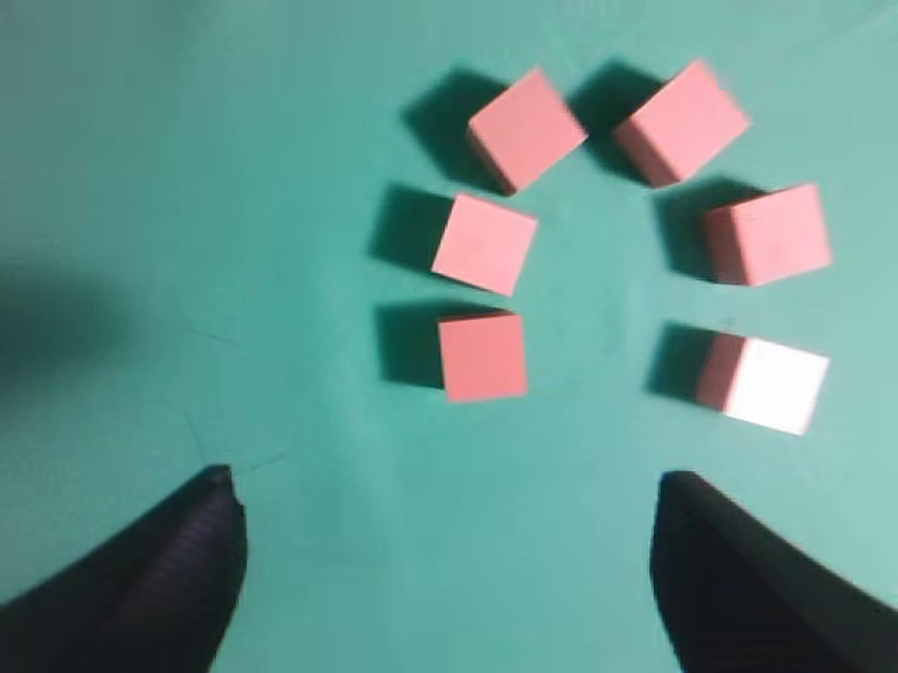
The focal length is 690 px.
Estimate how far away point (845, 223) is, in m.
0.279
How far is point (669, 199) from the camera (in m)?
0.275
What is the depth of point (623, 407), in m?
0.282
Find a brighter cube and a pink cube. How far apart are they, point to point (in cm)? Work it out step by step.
Brighter cube: pixel (765, 239), depth ≈ 24.8 cm
Pink cube: pixel (691, 119), depth ≈ 24.3 cm
Gap in the image plane ≈ 5.0 cm
Depth gap = 24.8 − 24.3 = 0.5 cm
Total distance = √(gap in the image plane² + depth gap²) = √(5.0² + 0.5²) = 5.0 cm
